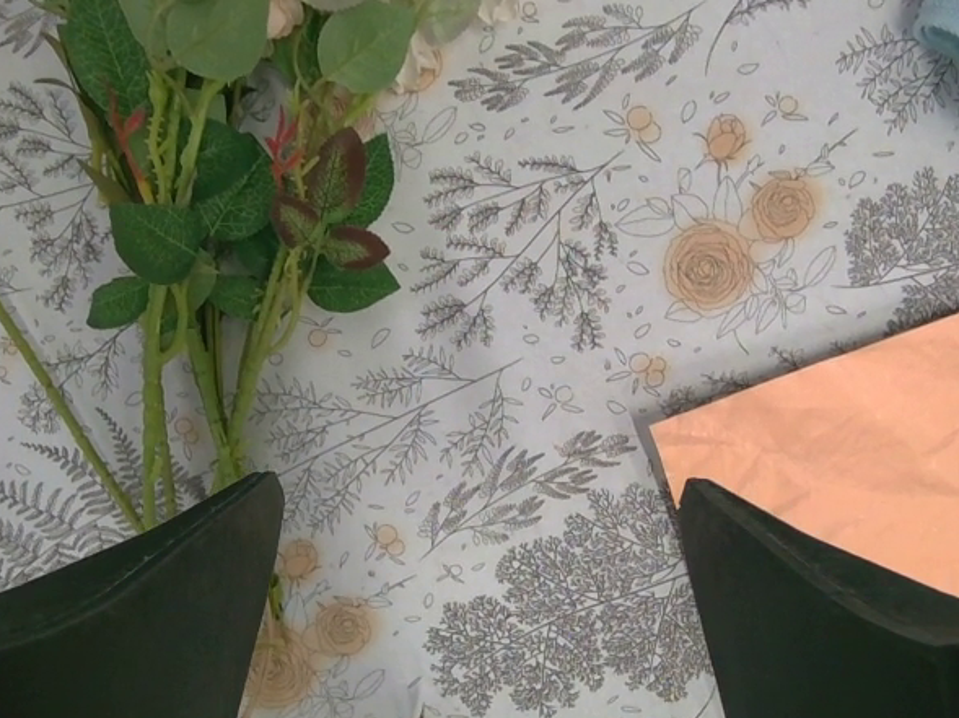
If arms enter from the left and right edges of the photo and the nearer arm always does the grasp, should the left arm take the broad leaf @ (157,232)?
yes
For the slowest grab of the broad leaf @ (157,232), should the gripper parked at the left or right edge of the picture be used?
right
